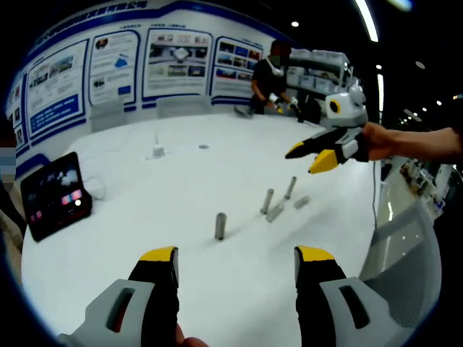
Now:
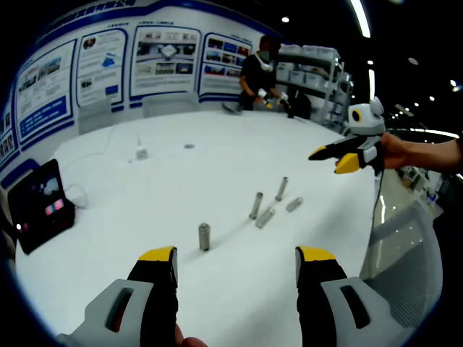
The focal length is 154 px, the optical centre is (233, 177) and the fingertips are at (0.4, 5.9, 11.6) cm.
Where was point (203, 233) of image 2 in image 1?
[220, 221]
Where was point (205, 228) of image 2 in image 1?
[222, 216]
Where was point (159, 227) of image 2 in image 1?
[176, 218]
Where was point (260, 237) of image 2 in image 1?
[270, 231]
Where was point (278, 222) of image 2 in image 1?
[286, 218]
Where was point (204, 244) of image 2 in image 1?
[219, 233]
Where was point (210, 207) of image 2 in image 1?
[224, 201]
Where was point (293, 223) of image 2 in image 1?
[300, 220]
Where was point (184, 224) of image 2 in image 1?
[199, 216]
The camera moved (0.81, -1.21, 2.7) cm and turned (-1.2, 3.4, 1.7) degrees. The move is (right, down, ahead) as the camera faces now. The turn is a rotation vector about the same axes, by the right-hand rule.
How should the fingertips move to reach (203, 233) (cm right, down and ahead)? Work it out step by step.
Same point in image 1: (220, 221)
Lens distortion: too large to triangulate
Estimated depth ≈ 18.3 cm
Right of the camera ≈ -3.8 cm
Down from the camera ≈ 7.1 cm
Offset = (right, down, depth) - fingertips = (-3.8, 7.1, 18.3) - (0.4, 5.9, 11.6) = (-4.2, 1.2, 6.7) cm
Between the fingers? no
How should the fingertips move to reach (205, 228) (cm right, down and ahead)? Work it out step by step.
Same point in image 1: (222, 216)
Lens distortion: small
With the camera's turn undone = (222, 216) rotated by (1.2, -3.4, -1.7) degrees = (214, 213)
Parallax in y = 213 - 228 = -15 px
Pixels from centre = 213 - 177 = 36 px
Depth = (focal length · move down - pixels from centre · move ahead) / parallax = (154 · (-1.21) - 36 · 2.7) / (-15) = (-186.34 - 97.2) / (-15) = -283.54 / (-15) = 18.9 cm
Right of the camera ≈ -3.7 cm
Down from the camera ≈ 6.6 cm
Offset = (right, down, depth) - fingertips = (-3.7, 6.6, 18.9) - (0.4, 5.9, 11.6) = (-4.1, 0.7, 7.3) cm
Between the fingers? no
